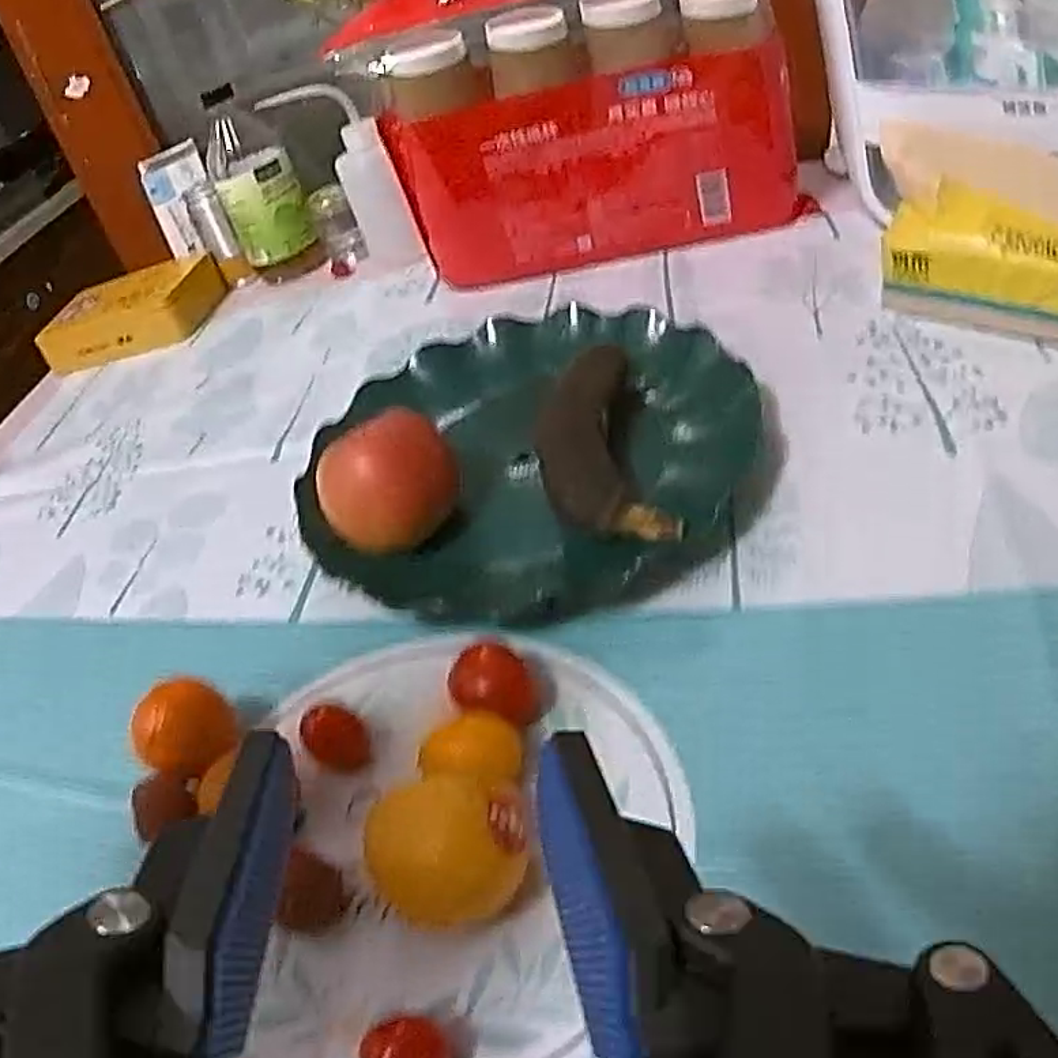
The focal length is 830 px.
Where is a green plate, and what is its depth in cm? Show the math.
Pixel: (504, 561)
Opposite edges: (298, 510), (762, 426)
Size in pixels = sqrt((762 - 298)**2 + (510 - 426)**2) = 472 px
True size ~ 23.3 cm
Distance from the camera = focal length * true size / size in pixels = 830 * 23.3 / 472 = 41.0 cm
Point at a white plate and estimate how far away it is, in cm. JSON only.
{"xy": [496, 979], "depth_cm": 24.3}
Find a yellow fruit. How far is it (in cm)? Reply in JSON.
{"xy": [444, 844], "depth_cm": 23.9}
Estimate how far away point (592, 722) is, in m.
0.306
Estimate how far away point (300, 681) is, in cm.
37.3
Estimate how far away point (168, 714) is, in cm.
32.6
